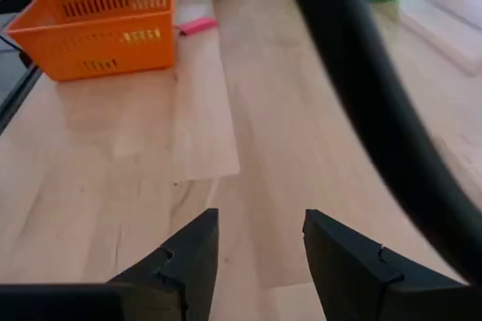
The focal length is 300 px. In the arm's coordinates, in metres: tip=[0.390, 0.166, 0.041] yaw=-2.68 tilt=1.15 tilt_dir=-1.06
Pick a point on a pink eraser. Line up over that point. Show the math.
Pink eraser: at (196, 26)
Where the gripper would land: (269, 287)
Error right in the image ≈ -0.065 m
Error up in the image ≈ 0.323 m
Image right, in the arm's axes = (cos(yaw), sin(yaw)) = (cos(-2.68), sin(-2.68)) = (-0.895, -0.445)
Image up, in the arm's axes = (-sin(yaw), cos(yaw)) = (0.445, -0.895)
Move = error right × image right + error up × image up = -0.065 × (-0.895, -0.445) + 0.323 × (0.445, -0.895) = (0.202, -0.260) m
Goal = tip + move = (0.390, 0.166) + (0.202, -0.260) = (0.592, -0.094) m
Distance to move = √(0.202² + (-0.260)²) = 0.329 m
Already lined up (within 0.02 m)? 0.329 ≥ 0.02, so no
